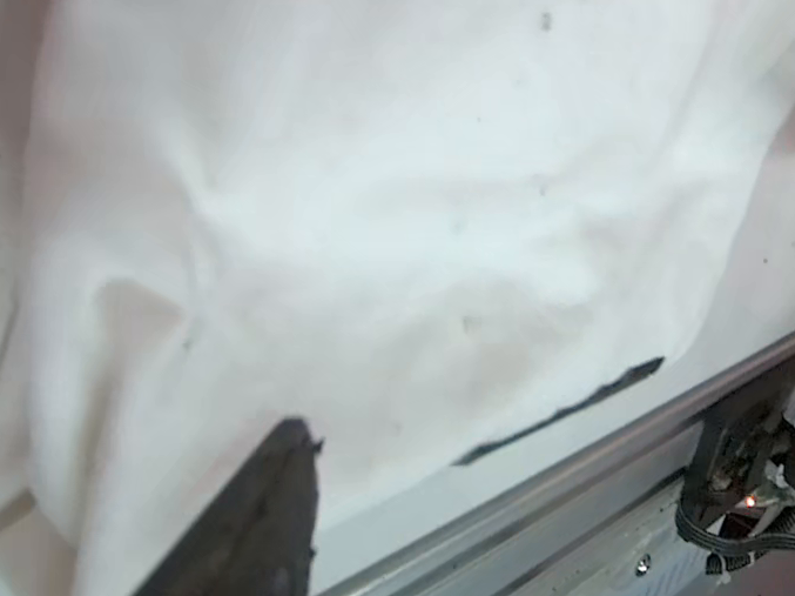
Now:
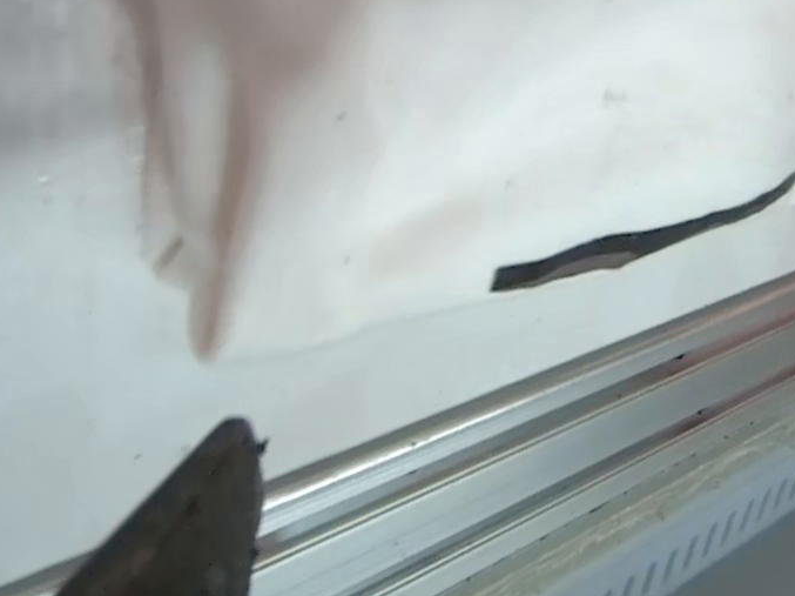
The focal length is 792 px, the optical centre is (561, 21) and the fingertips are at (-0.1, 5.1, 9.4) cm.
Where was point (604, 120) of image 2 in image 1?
[466, 344]
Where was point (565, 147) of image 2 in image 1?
[437, 377]
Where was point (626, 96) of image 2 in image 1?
[482, 319]
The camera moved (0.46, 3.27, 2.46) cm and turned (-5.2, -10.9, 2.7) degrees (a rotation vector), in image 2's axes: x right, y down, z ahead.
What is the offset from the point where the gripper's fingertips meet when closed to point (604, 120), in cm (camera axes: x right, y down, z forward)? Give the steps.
In image 1: (466, 344)
Lens distortion: small, but non-square pixels can throw off triangulation
Depth ≈ 16.6 cm
Right of the camera ≈ 0.9 cm
Down from the camera ≈ 1.9 cm
Offset = (right, down, depth) − fingertips = (0.9, 1.9, 16.6) − (-0.1, 5.1, 9.4) = (1.0, -3.2, 7.2) cm
Between the fingers? no
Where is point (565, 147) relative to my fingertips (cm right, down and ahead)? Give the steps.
In image 1: (437, 377)
Lens distortion: small, but non-square pixels can throw off triangulation
Depth ≈ 16.3 cm
Right of the camera ≈ 0.1 cm
Down from the camera ≈ 2.4 cm
Offset = (right, down, depth) − fingertips = (0.1, 2.4, 16.3) − (-0.1, 5.1, 9.4) = (0.2, -2.7, 6.9) cm
Between the fingers? no
